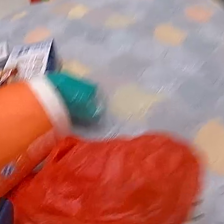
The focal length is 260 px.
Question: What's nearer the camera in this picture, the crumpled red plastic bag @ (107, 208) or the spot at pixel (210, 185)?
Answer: The crumpled red plastic bag @ (107, 208).

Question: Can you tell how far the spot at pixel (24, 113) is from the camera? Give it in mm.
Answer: ~148 mm.

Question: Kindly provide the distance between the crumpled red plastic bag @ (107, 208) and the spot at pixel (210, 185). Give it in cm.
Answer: ~11.0 cm.

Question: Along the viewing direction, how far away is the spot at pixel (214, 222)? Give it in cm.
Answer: ~15.1 cm.

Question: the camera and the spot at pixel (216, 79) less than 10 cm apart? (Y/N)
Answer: N.

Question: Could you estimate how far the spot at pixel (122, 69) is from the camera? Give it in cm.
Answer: ~29.3 cm.

